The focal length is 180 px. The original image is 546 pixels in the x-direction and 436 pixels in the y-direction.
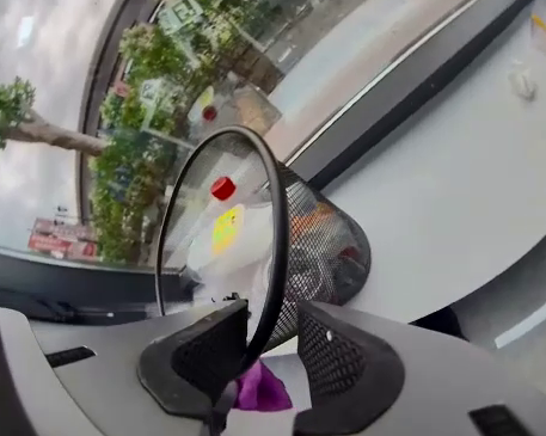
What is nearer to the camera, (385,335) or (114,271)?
(385,335)

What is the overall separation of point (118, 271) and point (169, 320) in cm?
68.6

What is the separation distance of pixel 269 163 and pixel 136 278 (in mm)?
727

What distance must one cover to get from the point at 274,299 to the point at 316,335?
0.097 ft

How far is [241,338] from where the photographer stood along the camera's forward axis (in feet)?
0.31

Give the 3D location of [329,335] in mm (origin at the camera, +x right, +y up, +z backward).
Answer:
(26, -52, -72)

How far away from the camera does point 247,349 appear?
0.10 m

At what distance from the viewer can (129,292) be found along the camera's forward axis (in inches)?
20.62

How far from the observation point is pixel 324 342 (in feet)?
0.24

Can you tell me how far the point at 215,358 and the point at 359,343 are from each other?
0.07 meters

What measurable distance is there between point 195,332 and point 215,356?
0.82 inches

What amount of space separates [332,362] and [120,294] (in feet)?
2.44

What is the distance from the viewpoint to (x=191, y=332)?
0.06 metres

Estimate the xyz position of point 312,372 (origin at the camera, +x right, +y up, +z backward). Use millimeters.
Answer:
(23, -87, -83)

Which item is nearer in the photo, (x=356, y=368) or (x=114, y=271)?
(x=356, y=368)

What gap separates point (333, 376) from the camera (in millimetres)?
64

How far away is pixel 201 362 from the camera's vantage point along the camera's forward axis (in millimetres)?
63

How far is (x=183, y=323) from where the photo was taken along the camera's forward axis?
0.07 m

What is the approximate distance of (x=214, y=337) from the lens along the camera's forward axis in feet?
0.24

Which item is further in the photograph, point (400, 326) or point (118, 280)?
point (118, 280)

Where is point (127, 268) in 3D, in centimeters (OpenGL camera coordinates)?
(-53.7, -19.0, -54.1)
